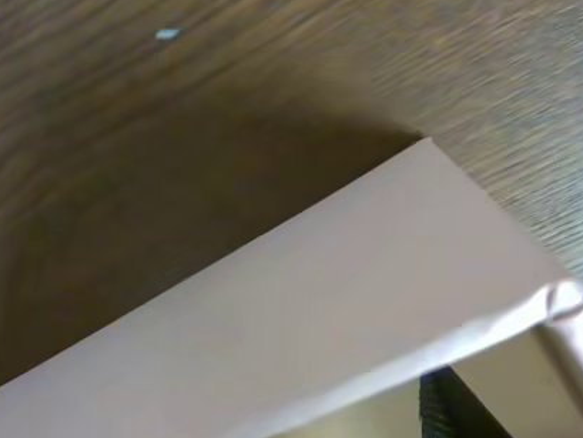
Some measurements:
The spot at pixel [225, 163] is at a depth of 0.140 meters.
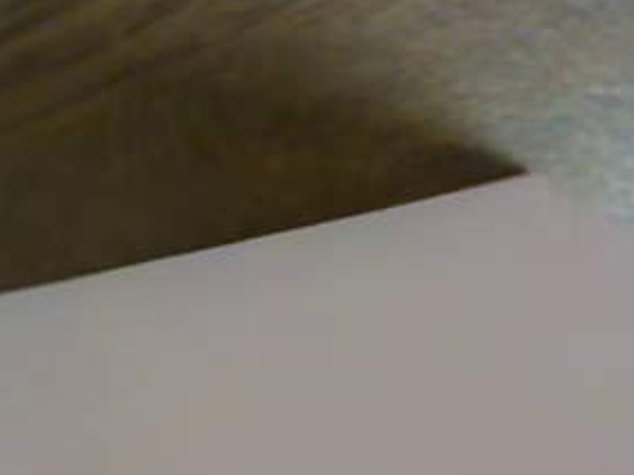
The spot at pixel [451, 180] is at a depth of 0.131 meters.
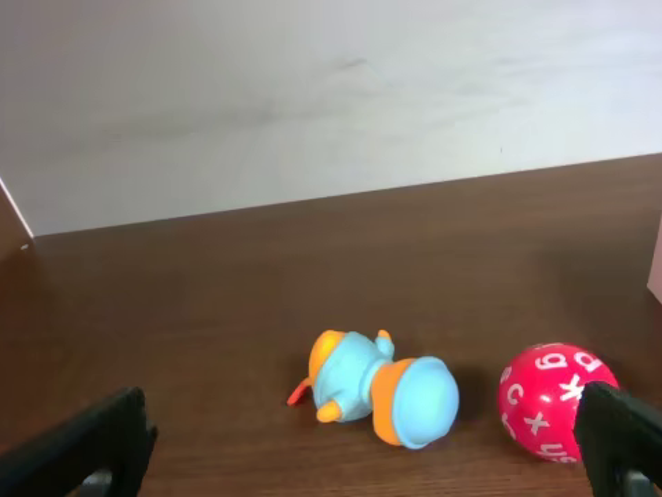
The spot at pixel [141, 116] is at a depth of 0.606 meters.
